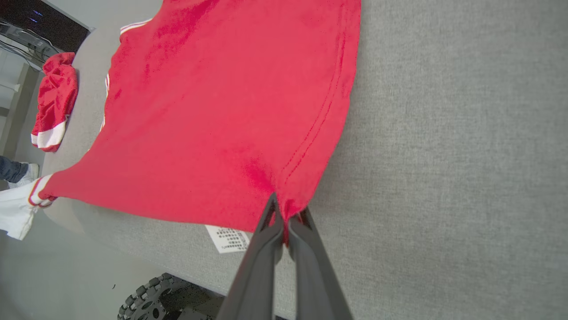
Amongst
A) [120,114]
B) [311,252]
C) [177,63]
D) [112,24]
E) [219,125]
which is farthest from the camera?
[112,24]

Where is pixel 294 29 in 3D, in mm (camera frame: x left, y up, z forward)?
(-11, 150, 220)

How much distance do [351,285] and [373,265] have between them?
26 mm

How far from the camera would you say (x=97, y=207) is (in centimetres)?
35.0

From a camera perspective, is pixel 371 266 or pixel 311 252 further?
pixel 371 266

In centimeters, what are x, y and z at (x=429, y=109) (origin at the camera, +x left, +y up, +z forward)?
(-11.0, 5.1, 16.3)

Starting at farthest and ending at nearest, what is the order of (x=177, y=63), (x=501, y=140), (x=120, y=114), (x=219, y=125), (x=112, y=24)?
(x=112, y=24) → (x=120, y=114) → (x=177, y=63) → (x=219, y=125) → (x=501, y=140)

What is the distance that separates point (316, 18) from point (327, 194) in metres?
0.17

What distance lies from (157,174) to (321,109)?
0.647ft

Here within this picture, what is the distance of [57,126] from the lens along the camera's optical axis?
0.44m

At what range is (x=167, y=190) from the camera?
238mm

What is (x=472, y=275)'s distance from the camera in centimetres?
14.0

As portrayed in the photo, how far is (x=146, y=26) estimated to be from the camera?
0.33 metres

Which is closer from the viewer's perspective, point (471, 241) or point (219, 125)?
point (471, 241)

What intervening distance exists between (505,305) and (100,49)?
2.362 feet

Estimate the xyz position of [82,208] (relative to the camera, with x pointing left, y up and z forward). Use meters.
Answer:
(0.350, -0.054, 0.372)

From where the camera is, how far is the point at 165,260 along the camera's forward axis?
10.96 inches

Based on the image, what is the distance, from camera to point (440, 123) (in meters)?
0.16

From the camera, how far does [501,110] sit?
0.14 meters

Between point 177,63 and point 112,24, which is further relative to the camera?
point 112,24

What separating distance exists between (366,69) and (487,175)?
0.12m

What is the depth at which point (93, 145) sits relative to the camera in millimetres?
341

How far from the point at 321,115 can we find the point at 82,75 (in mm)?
576
